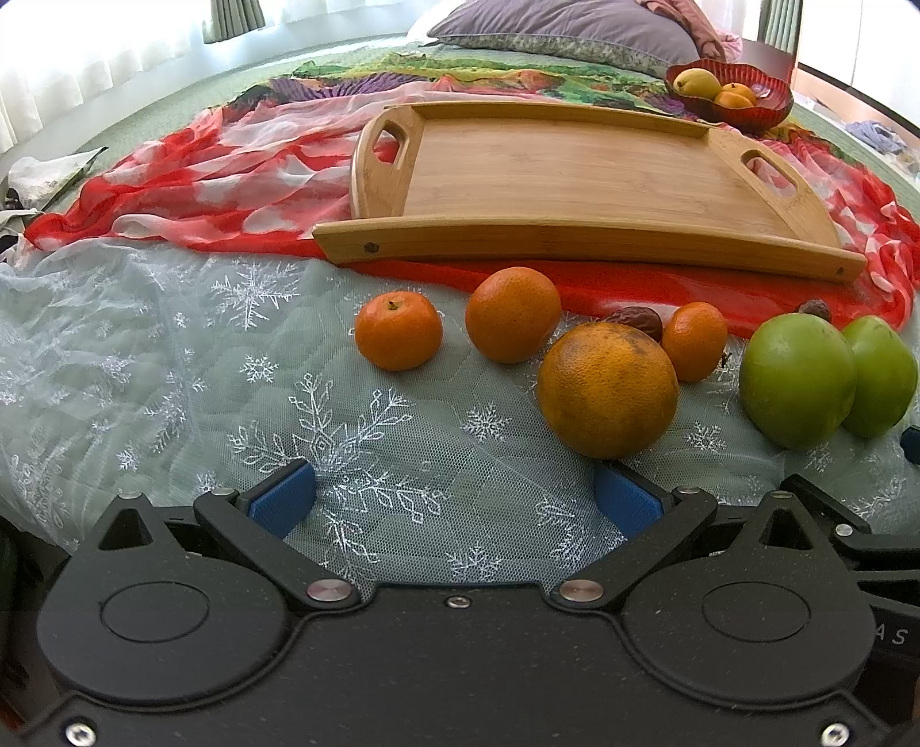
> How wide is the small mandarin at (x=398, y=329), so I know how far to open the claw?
35 millimetres.
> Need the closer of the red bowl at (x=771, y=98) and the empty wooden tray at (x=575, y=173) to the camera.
The empty wooden tray.
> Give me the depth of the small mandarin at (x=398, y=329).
164 millimetres.
